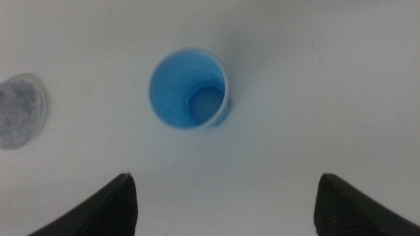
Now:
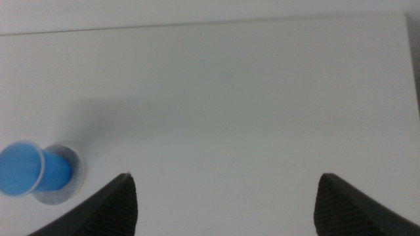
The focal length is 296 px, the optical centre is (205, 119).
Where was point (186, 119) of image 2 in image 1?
[155, 22]
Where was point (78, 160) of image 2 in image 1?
[36, 94]
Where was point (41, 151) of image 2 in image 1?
out of view
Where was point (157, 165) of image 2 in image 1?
[128, 82]
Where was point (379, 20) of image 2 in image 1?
out of view
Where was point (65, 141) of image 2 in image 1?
[19, 76]
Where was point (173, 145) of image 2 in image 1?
[144, 55]
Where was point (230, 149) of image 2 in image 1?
[212, 46]
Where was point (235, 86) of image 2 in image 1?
out of view
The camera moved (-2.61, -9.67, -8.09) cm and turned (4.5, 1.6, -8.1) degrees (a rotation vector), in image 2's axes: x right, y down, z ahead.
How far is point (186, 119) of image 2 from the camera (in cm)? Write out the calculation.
Match in image 1: (155, 22)
Lens distortion: small
Corrected for the turn = (155, 22) rotated by (-4.5, -1.6, 8.1) degrees = (160, 40)
Parallax in y = 40 - 119 = -79 px
Pixels from centre = 40 - 119 = -79 px
Depth = (focal length * move down - pixels from centre * move ahead) / parallax = (296 * (-9.67) - (-79) * (-8.09)) / (-79) = (-2862.32 - 639.11) / (-79) = -3501.43 / (-79) = 44.3 cm
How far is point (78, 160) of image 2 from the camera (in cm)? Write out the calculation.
Match in image 1: (36, 94)
Lens distortion: small
Corrected for the turn = (36, 94) rotated by (-4.5, -1.6, 8.1) degrees = (30, 93)
Parallax in y = 93 - 160 = -67 px
Pixels from centre = 93 - 119 = -26 px
Depth = (focal length * move down - pixels from centre * move ahead) / parallax = (296 * (-9.67) - (-26) * (-8.09)) / (-67) = (-2862.32 - 210.34) / (-67) = -3072.66 / (-67) = 45.9 cm
